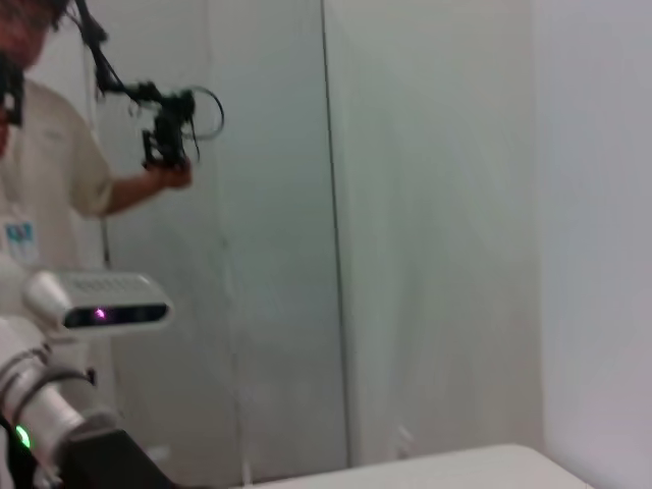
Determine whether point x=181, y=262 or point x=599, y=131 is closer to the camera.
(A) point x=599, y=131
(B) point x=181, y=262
A

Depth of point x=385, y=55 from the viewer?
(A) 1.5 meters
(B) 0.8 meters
A

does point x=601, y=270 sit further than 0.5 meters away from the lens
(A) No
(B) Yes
B

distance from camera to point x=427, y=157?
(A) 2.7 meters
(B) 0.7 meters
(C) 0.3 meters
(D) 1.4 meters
D

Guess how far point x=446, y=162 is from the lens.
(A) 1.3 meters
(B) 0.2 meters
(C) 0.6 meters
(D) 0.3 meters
A

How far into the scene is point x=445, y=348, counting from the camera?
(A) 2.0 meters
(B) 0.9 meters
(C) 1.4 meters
C

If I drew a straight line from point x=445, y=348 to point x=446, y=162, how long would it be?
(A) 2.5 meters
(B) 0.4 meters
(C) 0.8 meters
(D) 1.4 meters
B

